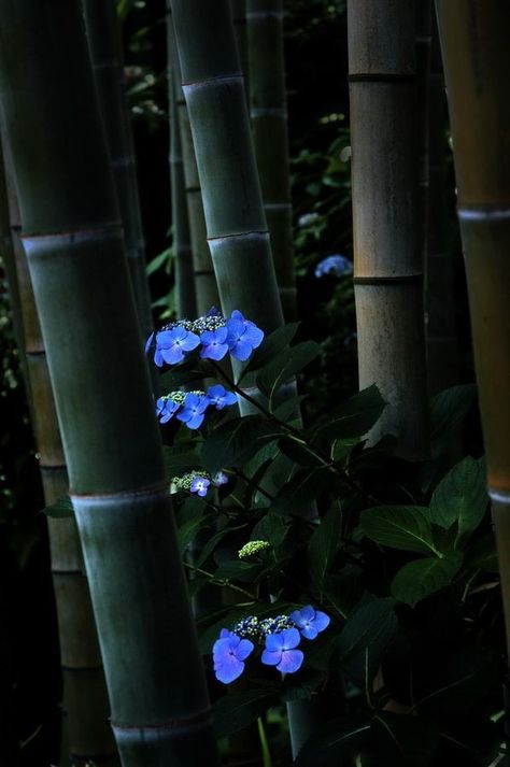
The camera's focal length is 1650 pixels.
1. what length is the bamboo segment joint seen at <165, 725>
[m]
0.11 meters
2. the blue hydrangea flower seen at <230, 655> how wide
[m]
0.06 meters
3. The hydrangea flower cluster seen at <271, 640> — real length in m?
0.14 meters
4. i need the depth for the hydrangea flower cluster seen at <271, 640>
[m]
1.91 meters
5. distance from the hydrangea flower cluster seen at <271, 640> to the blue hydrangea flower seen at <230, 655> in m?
0.05 meters
